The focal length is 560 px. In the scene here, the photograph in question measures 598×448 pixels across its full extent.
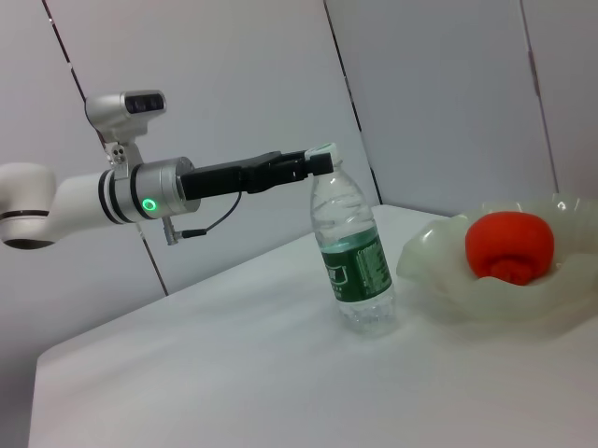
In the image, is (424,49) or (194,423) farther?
(424,49)

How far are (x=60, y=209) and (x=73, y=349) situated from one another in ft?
0.959

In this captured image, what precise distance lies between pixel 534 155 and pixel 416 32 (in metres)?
0.233

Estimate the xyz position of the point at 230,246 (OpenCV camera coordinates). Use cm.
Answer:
(-12.6, 3.6, 94.6)

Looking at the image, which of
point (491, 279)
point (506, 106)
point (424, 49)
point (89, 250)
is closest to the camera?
point (491, 279)

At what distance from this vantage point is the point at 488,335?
1.673 ft

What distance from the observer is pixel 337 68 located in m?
0.958

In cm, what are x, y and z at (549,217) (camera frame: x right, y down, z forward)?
(26.5, -0.9, 61.8)

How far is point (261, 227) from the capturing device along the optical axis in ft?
3.146

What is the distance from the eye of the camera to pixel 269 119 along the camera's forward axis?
92.8 cm

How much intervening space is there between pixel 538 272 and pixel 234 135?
20.63 inches

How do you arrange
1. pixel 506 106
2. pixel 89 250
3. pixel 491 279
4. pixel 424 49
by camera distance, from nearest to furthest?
pixel 491 279, pixel 506 106, pixel 424 49, pixel 89 250

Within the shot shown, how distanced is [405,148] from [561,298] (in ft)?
1.423

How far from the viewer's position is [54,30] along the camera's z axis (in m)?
0.787

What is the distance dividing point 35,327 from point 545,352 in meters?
0.701

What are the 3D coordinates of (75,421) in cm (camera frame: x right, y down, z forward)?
(-24.0, 20.5, 59.7)

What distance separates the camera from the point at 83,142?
82.6 cm

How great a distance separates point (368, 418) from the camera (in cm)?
45.0

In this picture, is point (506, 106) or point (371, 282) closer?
point (371, 282)

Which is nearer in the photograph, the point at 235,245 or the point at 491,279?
the point at 491,279

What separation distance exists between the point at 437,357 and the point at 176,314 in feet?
1.414

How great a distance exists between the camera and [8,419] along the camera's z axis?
846 mm

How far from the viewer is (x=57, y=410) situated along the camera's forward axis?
0.634 metres
